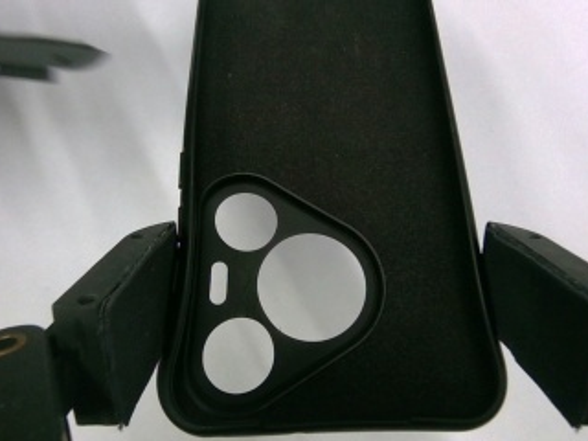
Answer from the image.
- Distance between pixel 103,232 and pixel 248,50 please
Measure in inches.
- Approximately 4.8in.
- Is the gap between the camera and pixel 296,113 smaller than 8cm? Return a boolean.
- false
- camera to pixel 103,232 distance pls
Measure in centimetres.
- I'd say 20.2cm.
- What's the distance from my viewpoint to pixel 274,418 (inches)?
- Pixel 274,418 sits about 3.4in away.
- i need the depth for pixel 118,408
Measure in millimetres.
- Depth: 68mm.
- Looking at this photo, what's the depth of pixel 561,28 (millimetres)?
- It's 219mm away.
